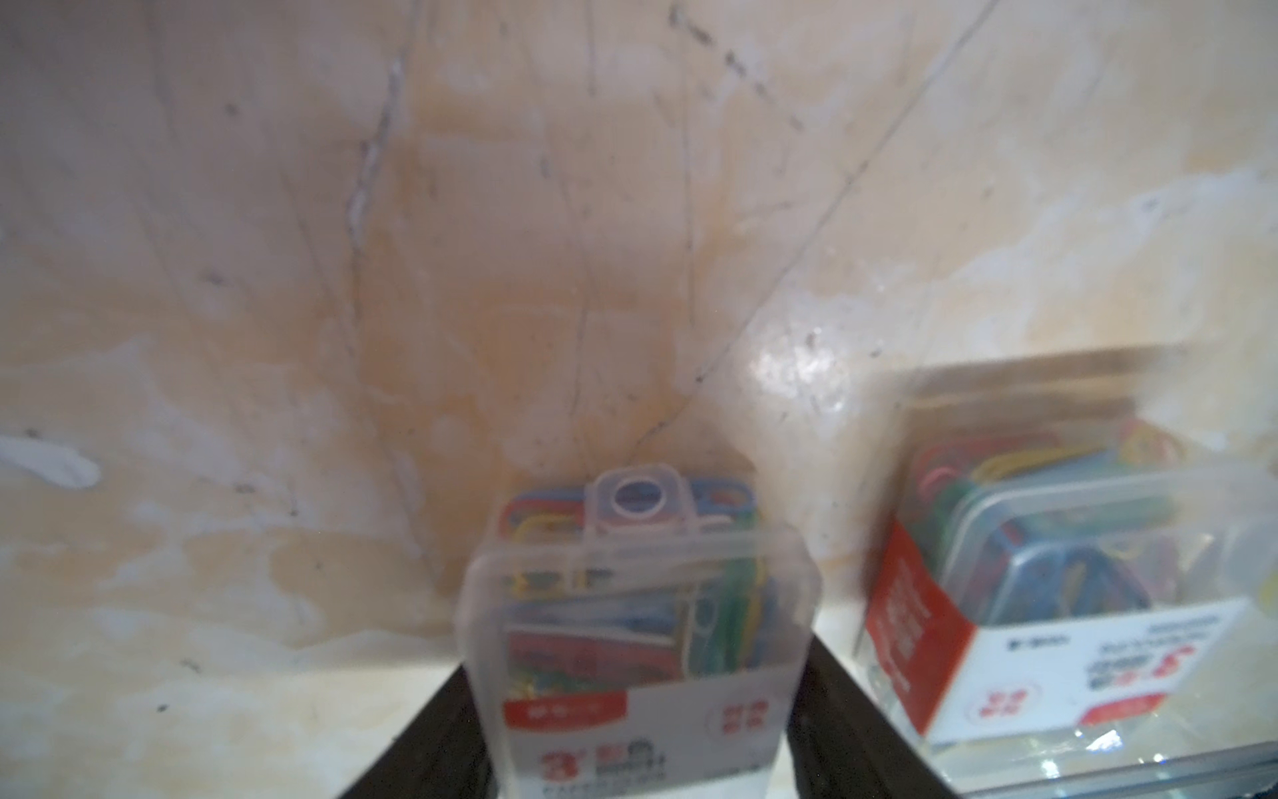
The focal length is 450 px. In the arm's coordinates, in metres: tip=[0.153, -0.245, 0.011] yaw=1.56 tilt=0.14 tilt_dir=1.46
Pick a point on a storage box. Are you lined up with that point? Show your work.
Storage box: at (1080, 553)
Going straight down, the gripper lands at: (644, 649)
Gap right in the picture ≈ 0.068 m
Gap up in the picture ≈ 0.035 m
Picture right, in the arm's axes = (cos(yaw), sin(yaw)) = (cos(1.56), sin(1.56)) = (0.011, 1.000)
Picture up, in the arm's axes = (-sin(yaw), cos(yaw)) = (-1.000, 0.011)
Move = gap right × picture right + gap up × picture up = 0.068 × (0.011, 1.000) + 0.035 × (-1.000, 0.011) = (-0.034, 0.068) m
New position = tip + move = (0.153, -0.245) + (-0.034, 0.068) = (0.119, -0.177) m
Distance to move = √((-0.034)² + 0.068²) = 0.076 m
Lined up (within 0.02 m)? 0.076 ≥ 0.02, so no
